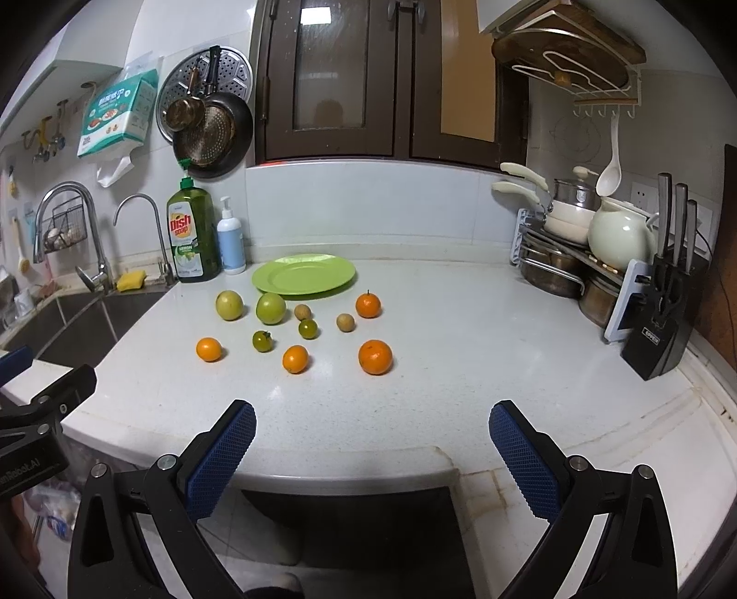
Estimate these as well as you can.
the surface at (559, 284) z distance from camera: 22.3 in.
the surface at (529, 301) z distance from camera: 21.6 in.
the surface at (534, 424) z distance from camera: 10.7 in.
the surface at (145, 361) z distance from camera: 13.2 in.
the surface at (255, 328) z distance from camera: 17.0 in.
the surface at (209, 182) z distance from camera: 23.1 in.
